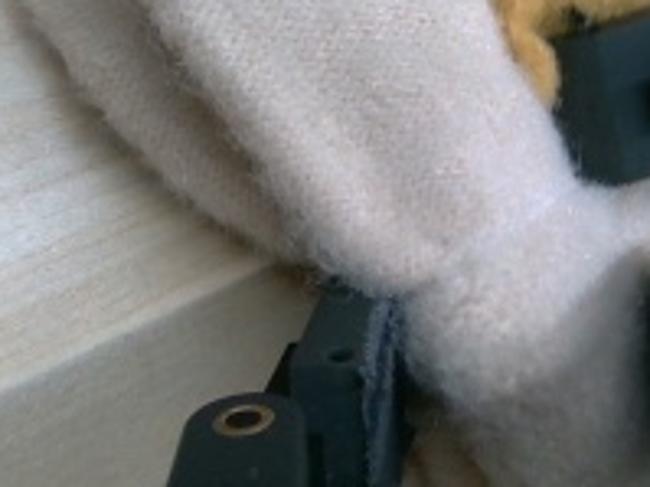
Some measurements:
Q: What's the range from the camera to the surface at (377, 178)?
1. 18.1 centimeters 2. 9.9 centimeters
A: 2. 9.9 centimeters
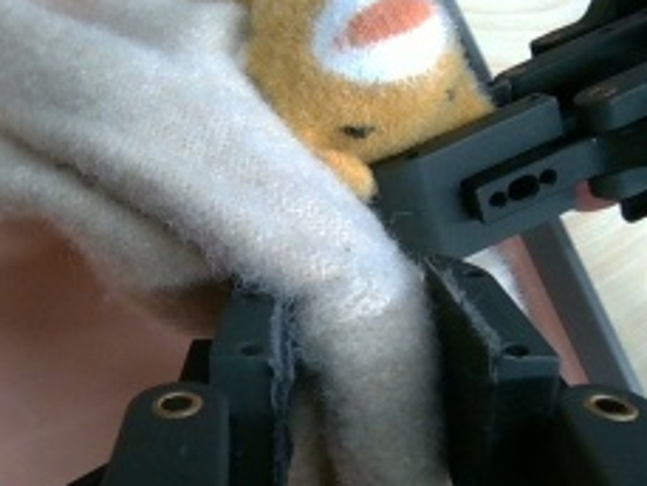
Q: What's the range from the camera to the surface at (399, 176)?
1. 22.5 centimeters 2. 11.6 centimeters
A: 2. 11.6 centimeters
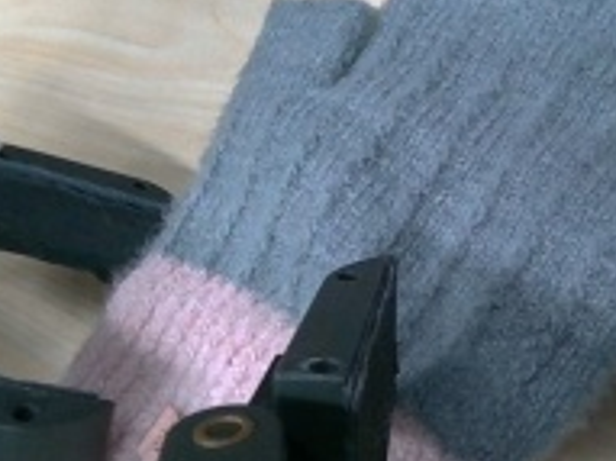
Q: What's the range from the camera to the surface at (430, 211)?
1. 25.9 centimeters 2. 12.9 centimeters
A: 2. 12.9 centimeters
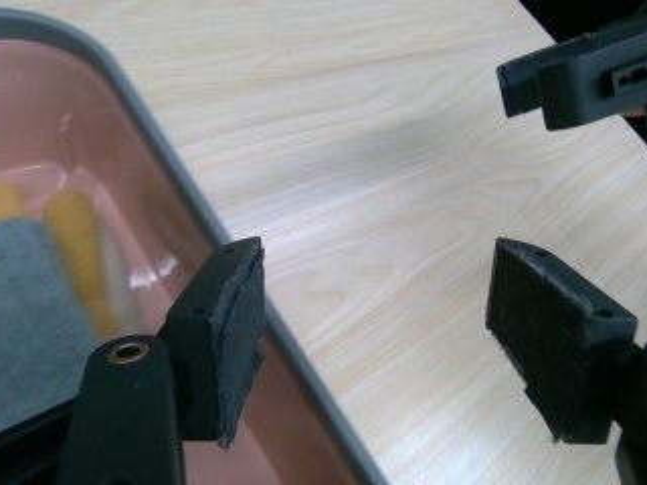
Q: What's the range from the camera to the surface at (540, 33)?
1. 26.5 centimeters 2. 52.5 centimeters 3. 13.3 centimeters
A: 2. 52.5 centimeters
